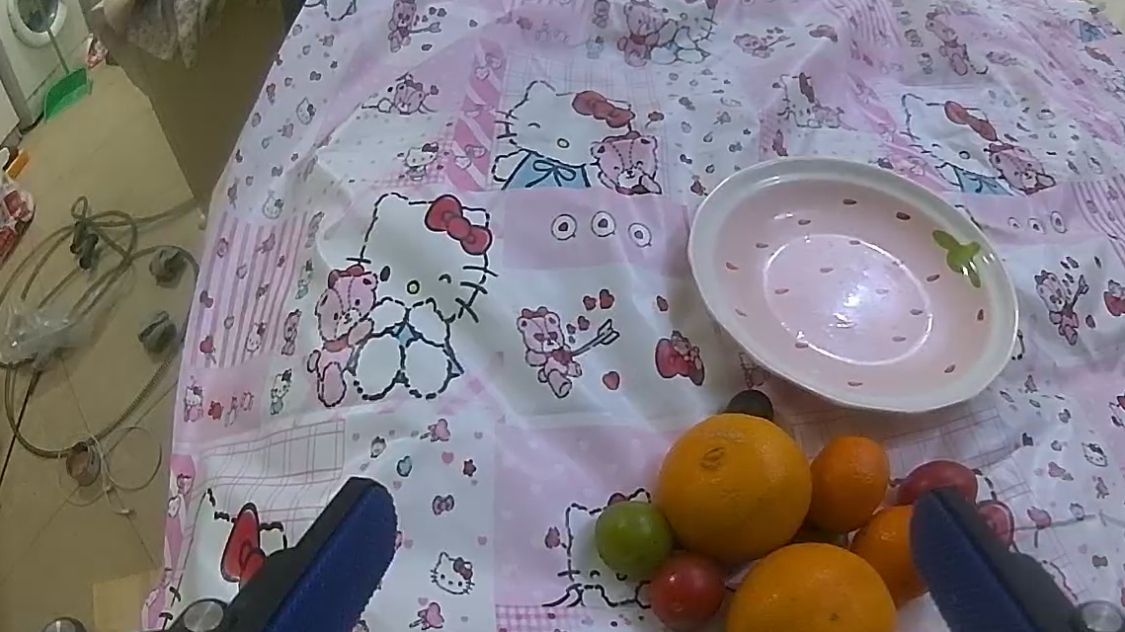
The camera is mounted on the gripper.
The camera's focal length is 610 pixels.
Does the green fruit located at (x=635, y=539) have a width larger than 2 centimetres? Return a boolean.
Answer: true
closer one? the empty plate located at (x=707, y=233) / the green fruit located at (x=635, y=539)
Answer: green fruit
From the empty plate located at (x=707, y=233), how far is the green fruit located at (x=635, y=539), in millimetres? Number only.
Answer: 186
